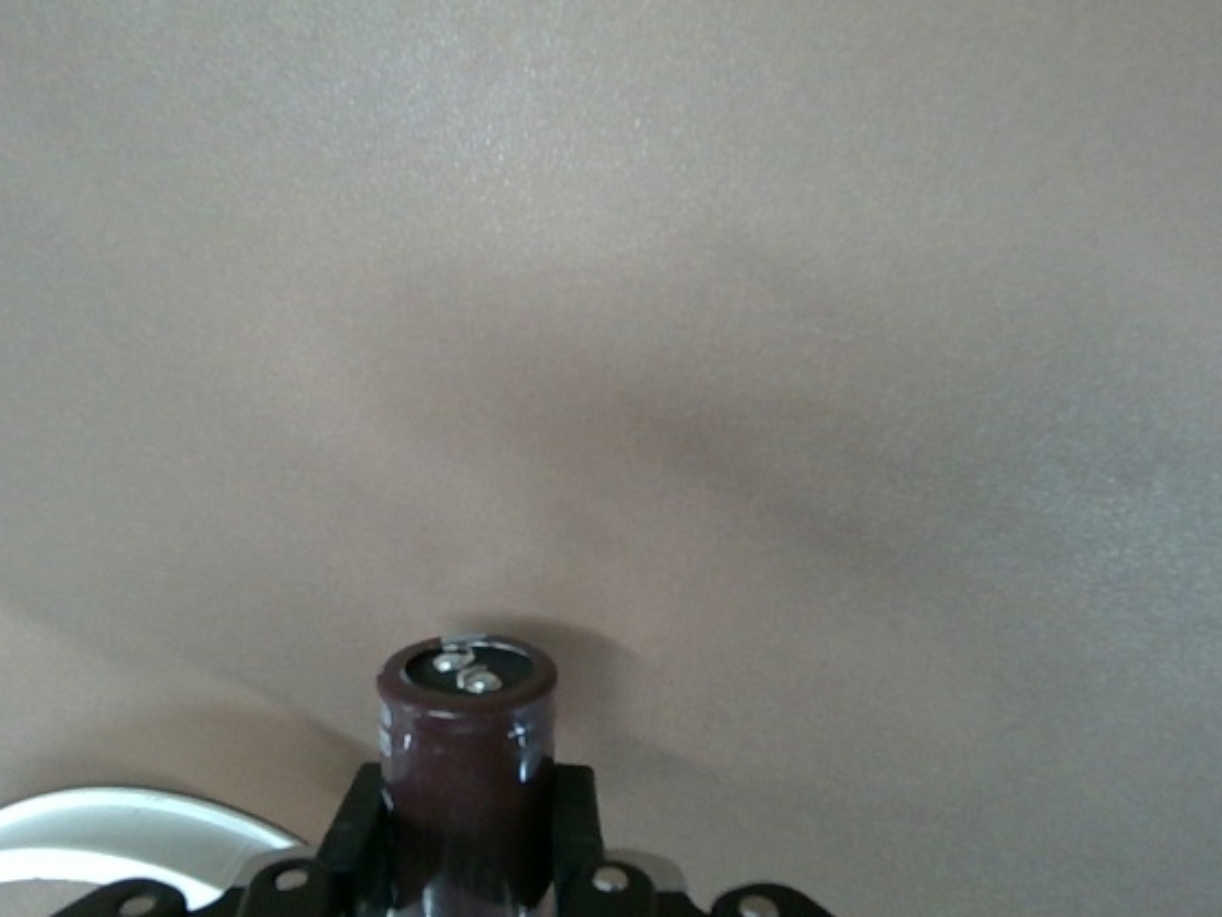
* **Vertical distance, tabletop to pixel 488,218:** 0.0 cm
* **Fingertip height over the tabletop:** 2.0 cm
